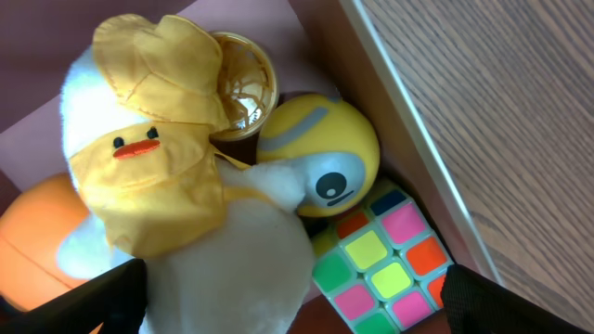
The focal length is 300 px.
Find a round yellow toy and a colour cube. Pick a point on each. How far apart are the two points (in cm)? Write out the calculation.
Round yellow toy: pixel (316, 134), depth ≈ 12.2 cm
Colour cube: pixel (384, 260), depth ≈ 13.0 cm
Difference in the image plane ≈ 6.1 cm
Depth difference = 13.0 − 12.2 = 0.8 cm
Total distance = √(difference in the image plane² + depth difference²) = √(6.1² + 0.8²) = 6.2 cm
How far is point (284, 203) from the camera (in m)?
0.113
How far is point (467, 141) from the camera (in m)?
0.181
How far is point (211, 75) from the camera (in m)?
0.112
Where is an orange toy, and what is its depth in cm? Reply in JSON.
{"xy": [48, 211], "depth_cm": 12.2}
